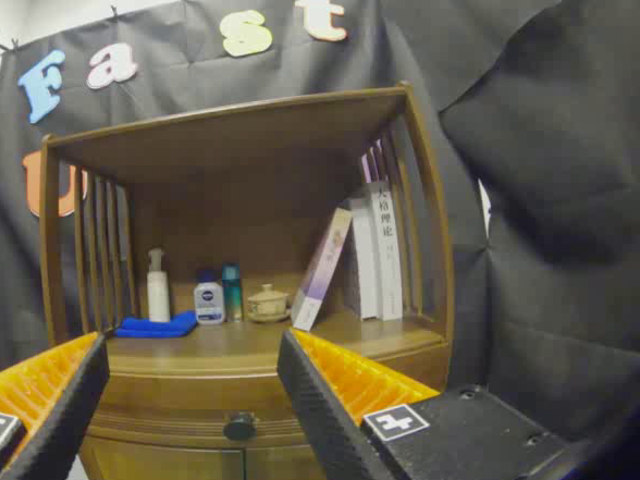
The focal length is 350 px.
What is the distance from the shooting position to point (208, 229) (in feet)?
2.454

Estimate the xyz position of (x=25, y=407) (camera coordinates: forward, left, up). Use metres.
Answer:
(0.064, 0.078, -0.064)

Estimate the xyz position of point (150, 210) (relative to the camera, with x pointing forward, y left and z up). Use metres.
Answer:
(0.729, 0.383, 0.073)

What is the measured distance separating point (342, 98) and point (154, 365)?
1.643 feet

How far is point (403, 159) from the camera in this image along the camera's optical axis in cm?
55.0

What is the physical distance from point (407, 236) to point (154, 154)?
46.3cm

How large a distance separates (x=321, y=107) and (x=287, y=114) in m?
0.051

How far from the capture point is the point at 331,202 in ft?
2.569

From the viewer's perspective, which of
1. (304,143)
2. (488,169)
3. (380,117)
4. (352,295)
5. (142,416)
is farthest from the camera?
(488,169)

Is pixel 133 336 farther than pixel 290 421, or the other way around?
pixel 133 336

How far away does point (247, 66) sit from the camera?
1.127 meters

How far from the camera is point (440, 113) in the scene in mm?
1089

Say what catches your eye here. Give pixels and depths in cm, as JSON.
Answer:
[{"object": "closed drawer", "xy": [187, 423], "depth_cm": 38.6}]

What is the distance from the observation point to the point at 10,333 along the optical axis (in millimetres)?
897

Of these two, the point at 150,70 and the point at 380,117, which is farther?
the point at 150,70

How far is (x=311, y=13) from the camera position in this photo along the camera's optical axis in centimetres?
116.7

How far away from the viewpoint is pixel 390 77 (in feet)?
3.882

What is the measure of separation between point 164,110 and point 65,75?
21.41 inches
